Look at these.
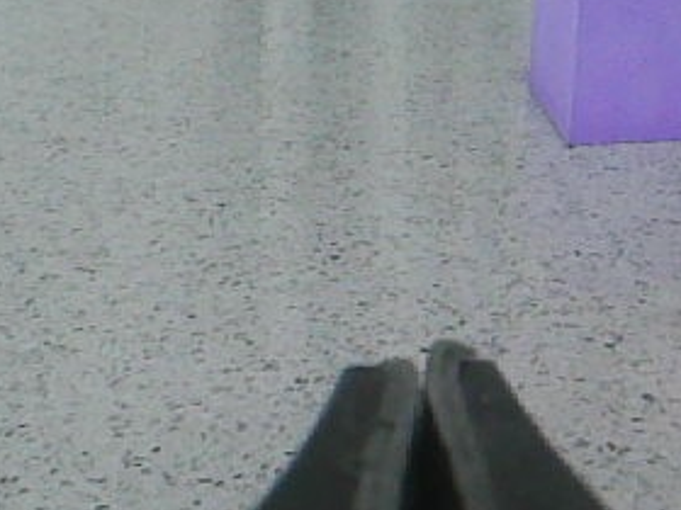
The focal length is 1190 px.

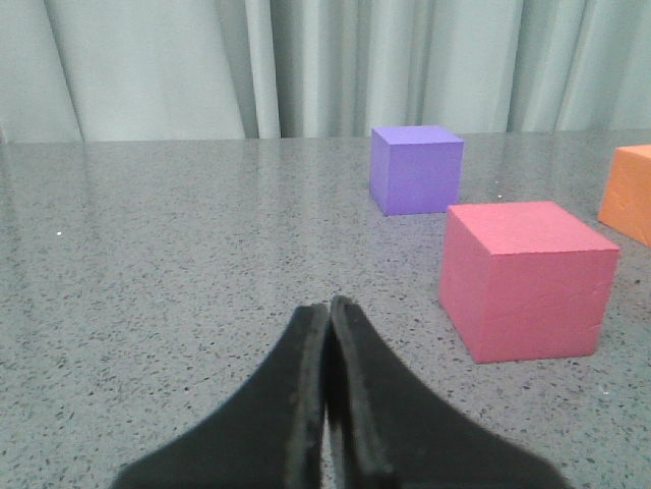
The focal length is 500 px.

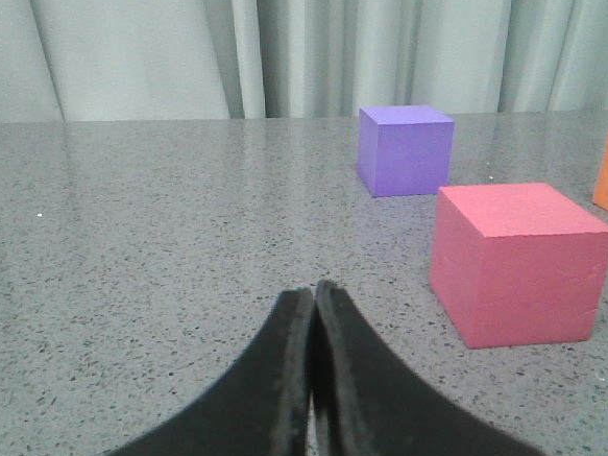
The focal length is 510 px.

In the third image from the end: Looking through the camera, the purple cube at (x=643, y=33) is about 38.3 cm away.
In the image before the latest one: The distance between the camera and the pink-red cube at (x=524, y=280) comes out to 22.4 cm.
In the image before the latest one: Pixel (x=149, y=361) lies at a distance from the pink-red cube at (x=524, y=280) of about 17.9 cm.
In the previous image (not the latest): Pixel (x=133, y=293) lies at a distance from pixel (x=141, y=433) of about 11.2 cm.
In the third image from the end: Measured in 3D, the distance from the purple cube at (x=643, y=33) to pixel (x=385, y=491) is 31.9 cm.
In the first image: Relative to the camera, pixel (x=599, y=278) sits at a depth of 31.9 cm.
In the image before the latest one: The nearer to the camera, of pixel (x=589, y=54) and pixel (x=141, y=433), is pixel (x=141, y=433).
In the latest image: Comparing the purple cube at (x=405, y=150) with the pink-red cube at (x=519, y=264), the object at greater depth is the purple cube.
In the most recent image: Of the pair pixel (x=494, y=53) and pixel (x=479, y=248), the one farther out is pixel (x=494, y=53).
